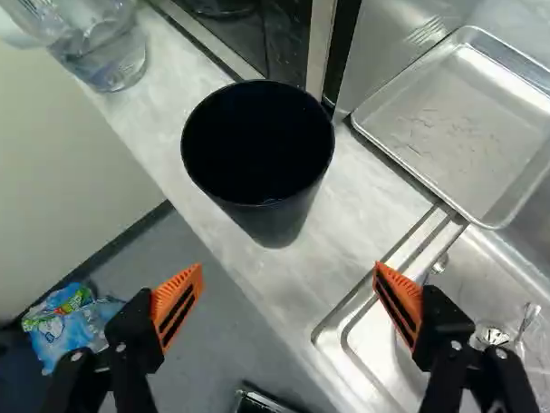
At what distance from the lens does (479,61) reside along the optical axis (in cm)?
34.7

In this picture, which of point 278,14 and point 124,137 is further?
point 124,137

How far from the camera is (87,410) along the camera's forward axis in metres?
0.090

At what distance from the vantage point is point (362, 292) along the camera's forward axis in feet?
0.805

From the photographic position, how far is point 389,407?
0.200 metres

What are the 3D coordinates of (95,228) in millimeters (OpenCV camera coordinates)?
(-782, 97, 967)

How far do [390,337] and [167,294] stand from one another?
23.6cm

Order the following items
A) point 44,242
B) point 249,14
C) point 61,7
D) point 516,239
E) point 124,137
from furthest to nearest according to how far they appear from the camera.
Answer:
1. point 44,242
2. point 516,239
3. point 124,137
4. point 61,7
5. point 249,14

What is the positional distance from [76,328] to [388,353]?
121.7 cm

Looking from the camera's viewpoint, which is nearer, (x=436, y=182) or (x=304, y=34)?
(x=304, y=34)

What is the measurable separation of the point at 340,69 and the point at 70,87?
691 millimetres

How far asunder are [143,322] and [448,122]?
1.384ft

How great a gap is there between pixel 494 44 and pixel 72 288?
158.8cm

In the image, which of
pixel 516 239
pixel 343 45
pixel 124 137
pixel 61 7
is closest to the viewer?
pixel 343 45

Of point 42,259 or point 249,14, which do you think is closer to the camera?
point 249,14

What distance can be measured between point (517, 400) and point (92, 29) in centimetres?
50.8

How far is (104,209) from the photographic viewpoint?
0.922m

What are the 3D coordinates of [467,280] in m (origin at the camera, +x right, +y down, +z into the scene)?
(0.396, 0.152, 0.412)

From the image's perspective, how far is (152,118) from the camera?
35.3cm

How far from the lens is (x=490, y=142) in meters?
0.290

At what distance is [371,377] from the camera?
0.698 ft

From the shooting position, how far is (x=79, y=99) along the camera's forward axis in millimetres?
590

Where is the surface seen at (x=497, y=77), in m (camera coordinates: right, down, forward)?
(0.361, -0.209, 0.331)
